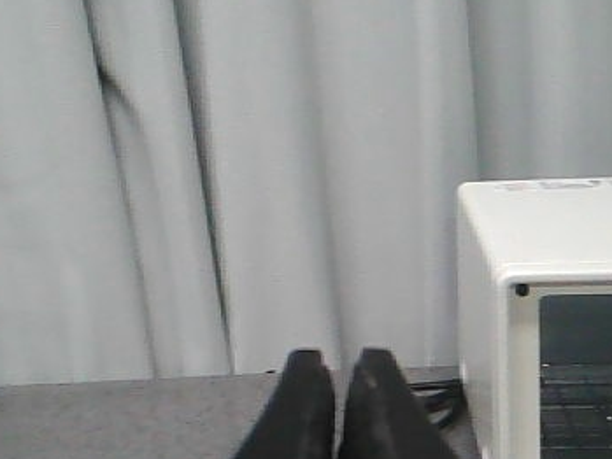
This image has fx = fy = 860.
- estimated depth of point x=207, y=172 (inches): 32
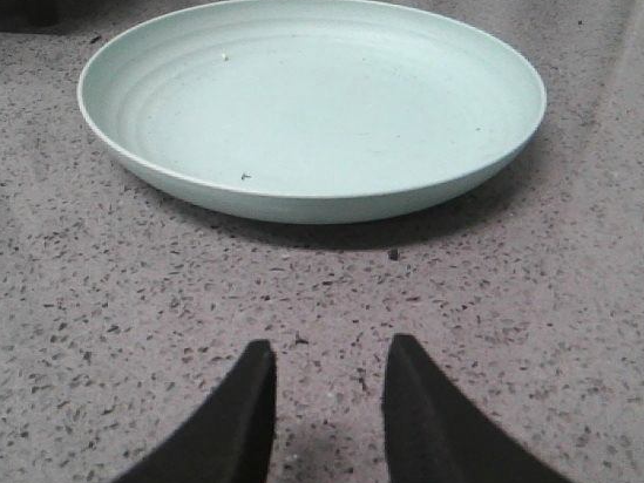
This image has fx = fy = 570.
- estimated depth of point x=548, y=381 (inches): 6
